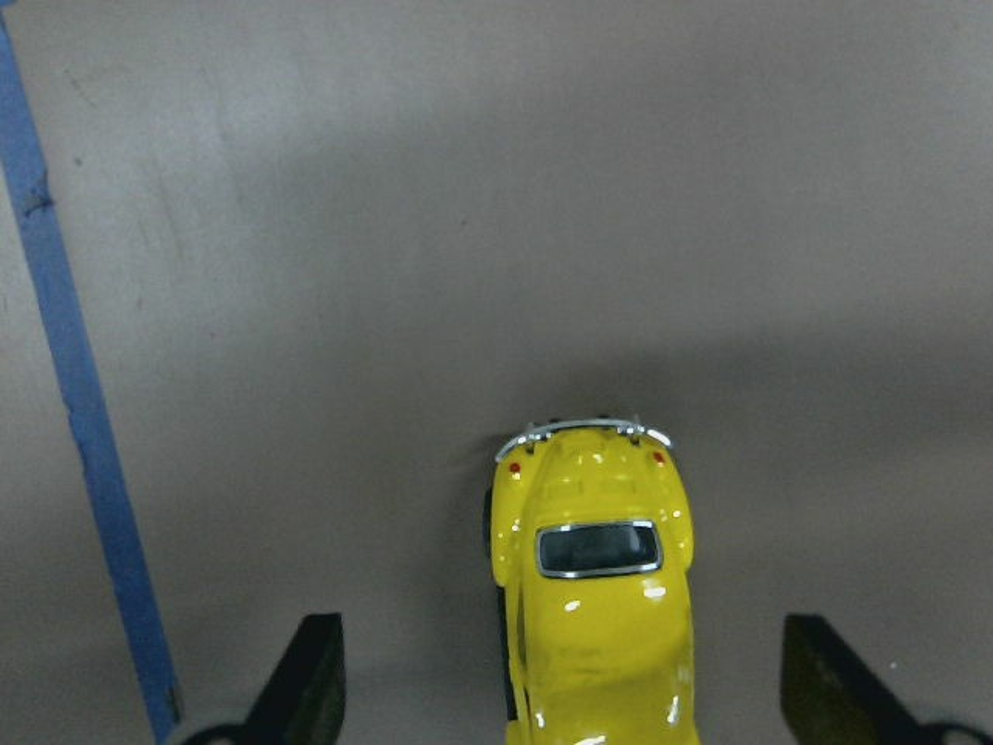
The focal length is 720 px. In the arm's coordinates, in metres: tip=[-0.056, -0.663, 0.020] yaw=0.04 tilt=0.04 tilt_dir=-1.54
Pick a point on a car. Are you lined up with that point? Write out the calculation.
Car: pixel (587, 508)
Spot straight below the gripper: (556, 632)
Error right in the picture ≈ 0.006 m
Error up in the picture ≈ 0.029 m
Picture right, in the arm's axes = (cos(yaw), sin(yaw)) = (cos(0.04), sin(0.04)) = (0.999, 0.040)
Picture up, in the arm's axes = (-sin(yaw), cos(yaw)) = (-0.040, 0.999)
Move = error right × picture right + error up × picture up = 0.006 × (0.999, 0.040) + 0.029 × (-0.040, 0.999) = (0.005, 0.029) m
New position = tip + move = (-0.056, -0.663) + (0.005, 0.029) = (-0.051, -0.634) m
Length of the move = √(0.005² + 0.029²) = 0.029 m
Lined up (within 0.02 m)? 0.029 ≥ 0.02, so no
